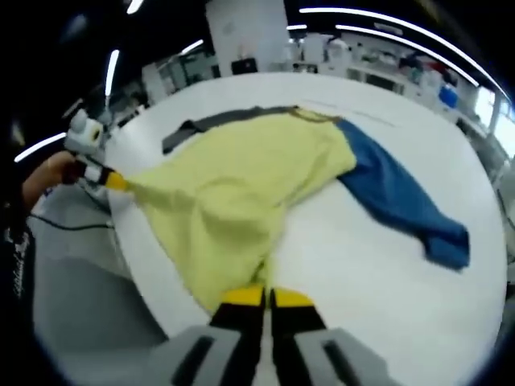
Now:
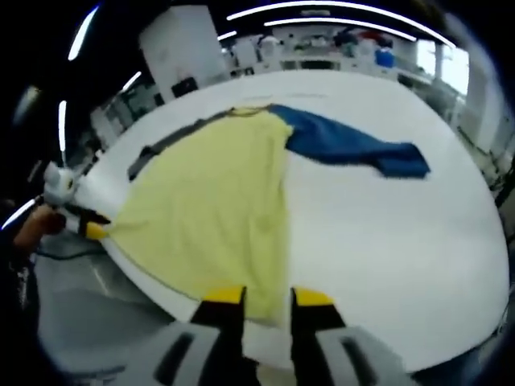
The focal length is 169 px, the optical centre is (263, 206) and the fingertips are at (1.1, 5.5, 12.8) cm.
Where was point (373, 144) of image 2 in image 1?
[436, 217]
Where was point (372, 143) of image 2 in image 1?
[434, 216]
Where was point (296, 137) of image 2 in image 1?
[355, 173]
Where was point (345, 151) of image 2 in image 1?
[404, 215]
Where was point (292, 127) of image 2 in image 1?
[355, 157]
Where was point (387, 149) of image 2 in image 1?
[447, 229]
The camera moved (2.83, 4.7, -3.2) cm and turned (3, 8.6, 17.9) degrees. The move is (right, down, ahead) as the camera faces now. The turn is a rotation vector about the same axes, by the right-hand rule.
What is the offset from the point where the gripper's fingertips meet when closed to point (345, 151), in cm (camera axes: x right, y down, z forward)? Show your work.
Same point in image 1: (404, 215)
Lens distortion: large, but it mostly cancels out here
With the camera's turn undone = (404, 215) rotated by (-3, -8.6, -17.9) degrees = (363, 187)
Shift in y = 187 - 151 = 36 px
Pixels from centre = 187 - 206 = -19 px
Depth = (focal length · move down - pixels from centre · move ahead) / shift = (169 · 4.7 - (-19) · (-3.2)) / 36 = (794.3 - 60.8) / 36 = 733.5 / 36 = 20.4 cm
Right of the camera ≈ 11.2 cm
Down from the camera ≈ -7.5 cm
Offset = (right, down, depth) - fingertips = (11.2, -7.5, 20.4) - (1.1, 5.5, 12.8) = (10.1, -13.0, 7.6) cm
Between the fingers? no
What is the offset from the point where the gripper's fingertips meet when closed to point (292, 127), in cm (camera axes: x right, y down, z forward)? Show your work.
Same point in image 1: (355, 157)
Lens distortion: large, but it mostly cancels out here
With the camera's turn undone = (355, 157) rotated by (-3, -8.6, -17.9) degrees = (307, 149)
Shift in y = 149 - 127 = 22 px
Pixels from centre = 149 - 206 = -57 px
Depth = (focal length · move down - pixels from centre · move ahead) / shift = (169 · 4.7 - (-57) · (-3.2)) / 22 = (794.3 - 182.4) / 22 = 611.9 / 22 = 27.8 cm
Right of the camera ≈ 5.2 cm
Down from the camera ≈ -14.2 cm
Offset = (right, down, depth) - fingertips = (5.2, -14.2, 27.8) - (1.1, 5.5, 12.8) = (4.1, -19.7, 15.0) cm
Between the fingers? no
